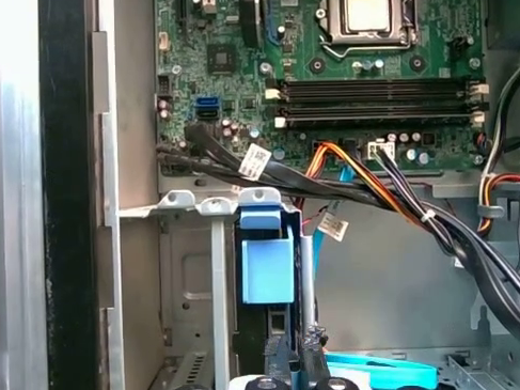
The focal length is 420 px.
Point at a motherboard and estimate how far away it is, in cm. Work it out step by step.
Location: (302, 37)
Edges: (156, 51), (482, 51)
Span in the image = 482 - 156 = 326 px
Actual span: about 24.3 cm
Depth = focal length * actual span / span in the image = 420 * 24.3 / 326 = 31.3 cm
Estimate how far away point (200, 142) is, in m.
0.264
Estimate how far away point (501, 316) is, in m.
0.213
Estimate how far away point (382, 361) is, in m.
0.204
